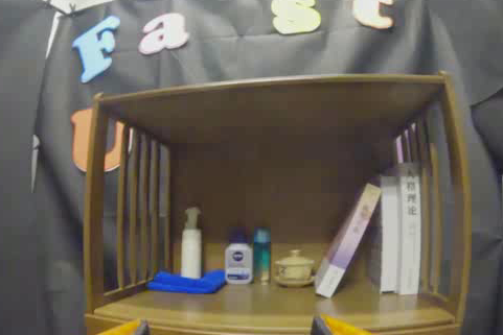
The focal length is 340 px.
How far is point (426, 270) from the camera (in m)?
0.501
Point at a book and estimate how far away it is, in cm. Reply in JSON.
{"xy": [352, 230], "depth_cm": 56.9}
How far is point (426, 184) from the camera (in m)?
0.531
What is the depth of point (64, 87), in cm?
131.1
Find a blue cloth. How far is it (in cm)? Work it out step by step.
Pixel: (166, 282)
Opposite edges: (148, 283), (224, 282)
Span in pixels = √((224 - 148)² + (283 - 282)²) = 76 px
Physical span ≈ 15.8 cm
Depth = focal length × physical span / span in pixels = 340 × 15.8 / 76 = 70.7 cm
